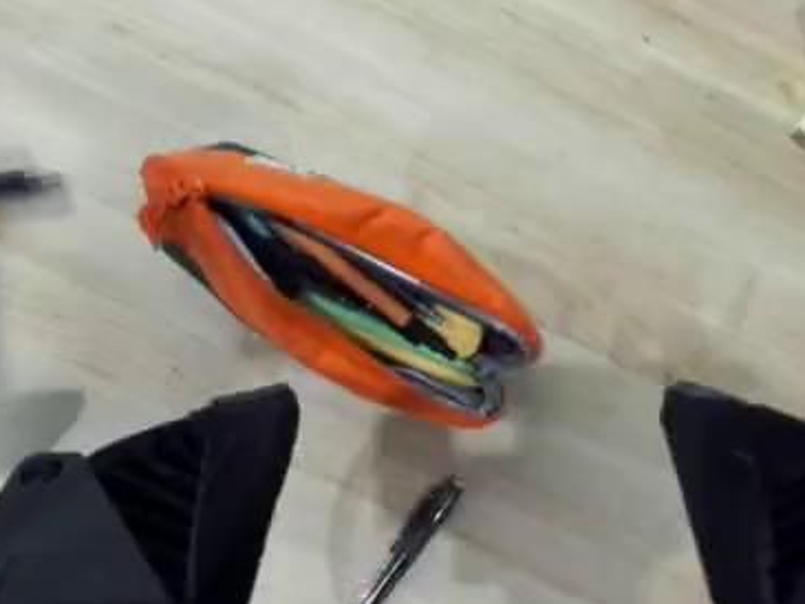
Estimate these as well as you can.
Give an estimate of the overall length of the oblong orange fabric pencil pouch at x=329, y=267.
21 centimetres
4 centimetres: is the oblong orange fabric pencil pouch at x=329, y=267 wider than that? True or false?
True
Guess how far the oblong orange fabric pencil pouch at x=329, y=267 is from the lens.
42 centimetres
